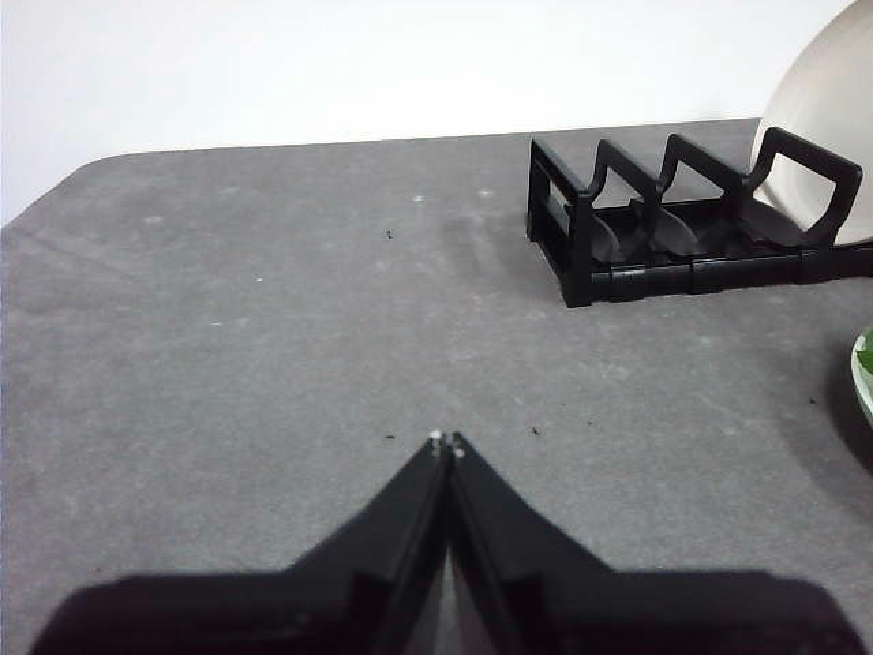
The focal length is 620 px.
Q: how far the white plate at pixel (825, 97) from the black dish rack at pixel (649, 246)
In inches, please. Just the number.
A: 7.7
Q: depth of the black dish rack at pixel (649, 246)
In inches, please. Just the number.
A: 17.3
